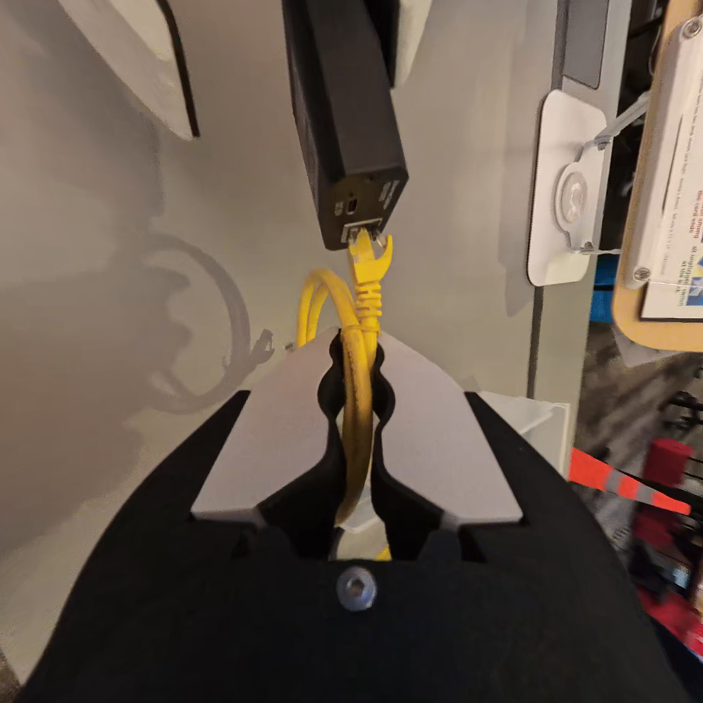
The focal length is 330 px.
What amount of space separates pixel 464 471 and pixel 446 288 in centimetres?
31.3

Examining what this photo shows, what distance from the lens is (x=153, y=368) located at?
22.2 cm

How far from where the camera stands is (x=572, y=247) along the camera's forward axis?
46.8 cm

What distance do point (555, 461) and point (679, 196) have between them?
0.28 metres

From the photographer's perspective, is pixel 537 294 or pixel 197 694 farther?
pixel 537 294

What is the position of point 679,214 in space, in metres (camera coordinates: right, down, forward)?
(0.303, -0.126, 0.297)

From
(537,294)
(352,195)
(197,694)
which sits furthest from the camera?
(537,294)

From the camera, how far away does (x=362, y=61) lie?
7.9cm

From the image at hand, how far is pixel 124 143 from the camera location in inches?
7.73

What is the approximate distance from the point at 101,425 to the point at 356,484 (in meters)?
0.20

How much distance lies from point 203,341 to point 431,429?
20.1 centimetres

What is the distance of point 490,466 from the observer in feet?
0.23

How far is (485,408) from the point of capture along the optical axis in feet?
0.29

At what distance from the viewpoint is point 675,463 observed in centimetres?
319.0

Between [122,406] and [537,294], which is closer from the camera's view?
[122,406]

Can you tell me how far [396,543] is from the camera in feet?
0.71

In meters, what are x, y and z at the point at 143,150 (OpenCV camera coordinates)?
(-0.122, -0.118, 0.201)

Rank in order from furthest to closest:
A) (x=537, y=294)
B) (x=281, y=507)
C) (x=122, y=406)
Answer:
(x=537, y=294)
(x=122, y=406)
(x=281, y=507)

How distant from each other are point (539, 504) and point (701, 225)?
0.39 metres

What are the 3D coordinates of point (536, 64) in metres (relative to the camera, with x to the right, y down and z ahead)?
(0.207, -0.319, 0.369)

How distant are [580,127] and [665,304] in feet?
0.89

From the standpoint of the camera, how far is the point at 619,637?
0.04m

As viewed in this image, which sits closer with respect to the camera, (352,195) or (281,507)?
(281,507)
